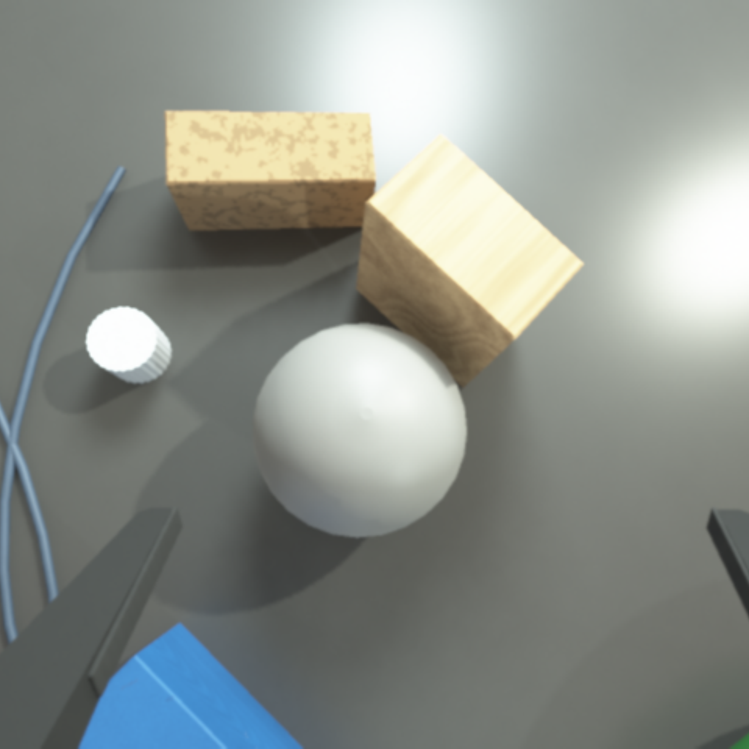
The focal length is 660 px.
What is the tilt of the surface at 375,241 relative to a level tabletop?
About 90 deg.
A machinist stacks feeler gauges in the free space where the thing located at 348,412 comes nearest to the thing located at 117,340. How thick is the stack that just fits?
About 4.1 cm.
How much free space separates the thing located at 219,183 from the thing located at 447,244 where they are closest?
About 1.4 cm.
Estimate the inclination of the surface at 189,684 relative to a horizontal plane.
About 90 deg.
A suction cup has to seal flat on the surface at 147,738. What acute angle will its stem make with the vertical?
About 0 deg.
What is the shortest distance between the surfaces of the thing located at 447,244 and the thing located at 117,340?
About 7.1 cm.
